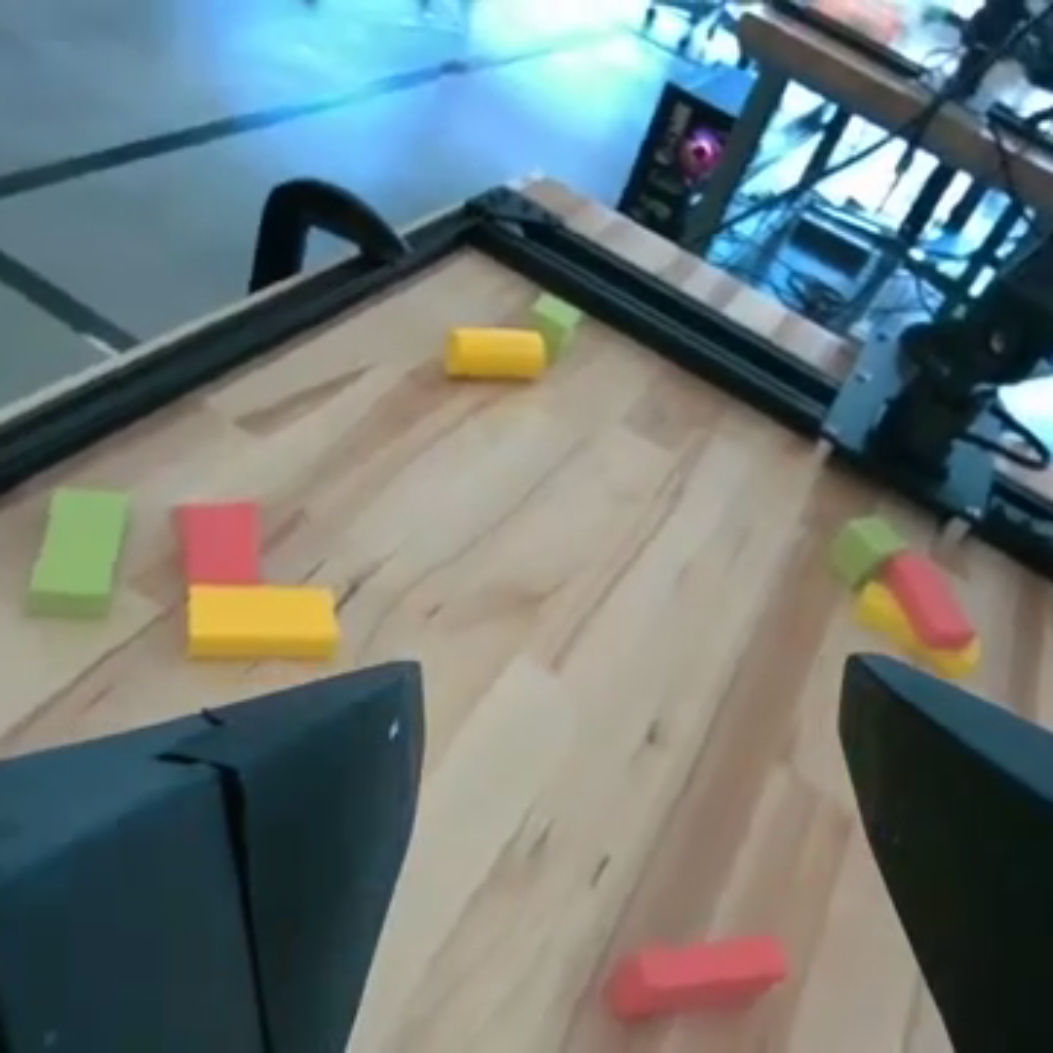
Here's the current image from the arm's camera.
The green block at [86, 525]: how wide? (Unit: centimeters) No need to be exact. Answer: The breadth of the green block at [86, 525] is about 3 centimetres.
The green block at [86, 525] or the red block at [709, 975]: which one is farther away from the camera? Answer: In this photo, of the green block at [86, 525] and the red block at [709, 975], the more distant one is the green block.
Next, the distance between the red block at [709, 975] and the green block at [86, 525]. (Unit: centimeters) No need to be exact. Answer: In the real scene, the red block at [709, 975] and the green block at [86, 525] are separated by 31 centimetres, point to point.
